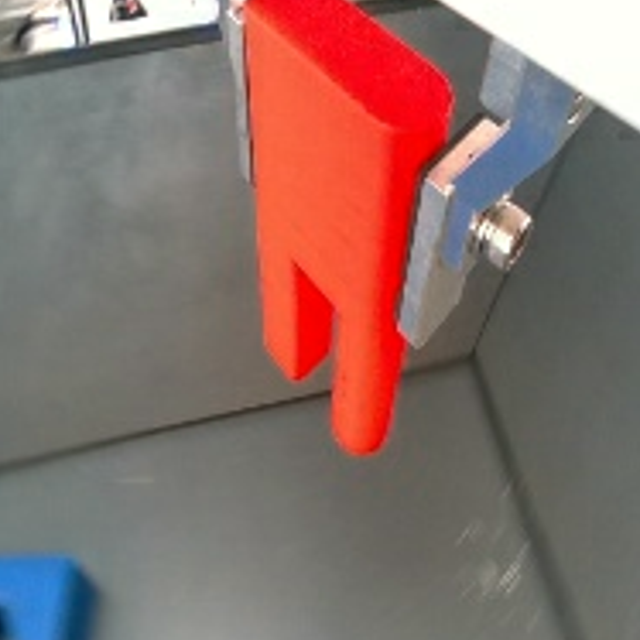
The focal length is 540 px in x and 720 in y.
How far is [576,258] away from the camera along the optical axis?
39.4cm

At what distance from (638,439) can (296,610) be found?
0.236m

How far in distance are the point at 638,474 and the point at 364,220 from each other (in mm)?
299

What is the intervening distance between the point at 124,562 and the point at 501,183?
1.149 feet

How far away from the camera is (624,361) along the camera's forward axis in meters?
0.353

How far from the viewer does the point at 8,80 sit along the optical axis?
0.366 metres

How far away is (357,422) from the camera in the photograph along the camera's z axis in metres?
0.168

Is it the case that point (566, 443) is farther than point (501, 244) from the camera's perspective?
Yes

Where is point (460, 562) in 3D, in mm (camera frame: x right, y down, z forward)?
(98, 127, 372)

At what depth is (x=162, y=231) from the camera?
15.49 inches

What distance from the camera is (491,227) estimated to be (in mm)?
109

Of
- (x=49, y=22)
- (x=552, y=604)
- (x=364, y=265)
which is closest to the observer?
(x=364, y=265)

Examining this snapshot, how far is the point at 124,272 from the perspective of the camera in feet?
1.290

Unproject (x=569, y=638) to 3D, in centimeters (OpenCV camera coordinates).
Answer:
(16.4, 15.7, 34.9)

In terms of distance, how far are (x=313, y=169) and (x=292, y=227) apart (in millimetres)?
21

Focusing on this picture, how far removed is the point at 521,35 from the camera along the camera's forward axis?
78 mm

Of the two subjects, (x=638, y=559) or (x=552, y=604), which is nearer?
(x=638, y=559)

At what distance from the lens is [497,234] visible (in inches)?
4.26

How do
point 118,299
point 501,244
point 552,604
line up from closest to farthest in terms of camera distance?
point 501,244
point 552,604
point 118,299

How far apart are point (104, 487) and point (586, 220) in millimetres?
386

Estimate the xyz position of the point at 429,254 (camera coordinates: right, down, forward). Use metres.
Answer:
(0.023, -0.010, 0.115)

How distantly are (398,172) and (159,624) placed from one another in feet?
1.060

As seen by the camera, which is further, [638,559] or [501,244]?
[638,559]
